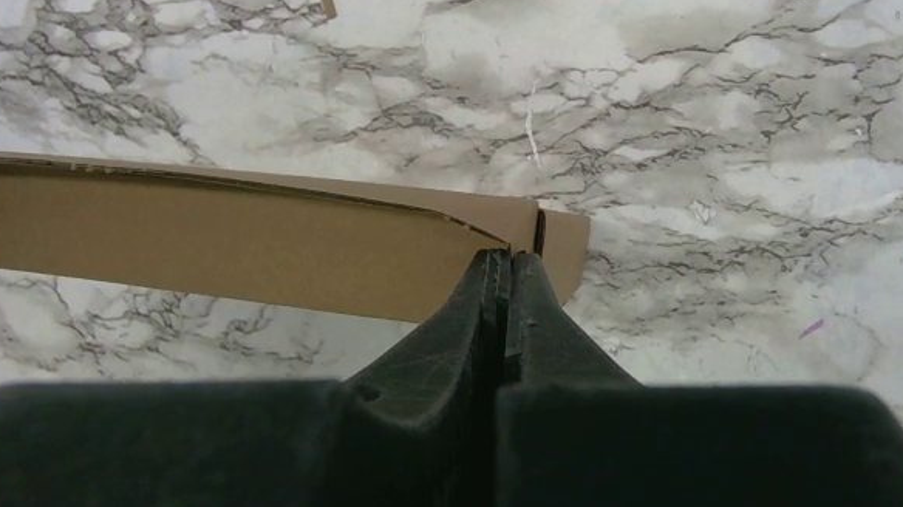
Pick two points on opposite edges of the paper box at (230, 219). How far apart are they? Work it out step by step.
Real span ≈ 3.4 cm
Edge pixels: (223, 296), (235, 171)
Span in pixels = √((235 - 223)² + (296 - 171)²) = 126 px
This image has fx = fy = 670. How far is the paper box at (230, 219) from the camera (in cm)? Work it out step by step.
Depth = focal length × real span / span in pixels = 670 × 3.4 / 126 = 18.1 cm
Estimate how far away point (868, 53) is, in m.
0.280
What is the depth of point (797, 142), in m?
0.282
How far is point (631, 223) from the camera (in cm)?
29.0
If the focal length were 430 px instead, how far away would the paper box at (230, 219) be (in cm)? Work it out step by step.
Depth = focal length × real span / span in pixels = 430 × 3.4 / 126 = 11.6 cm
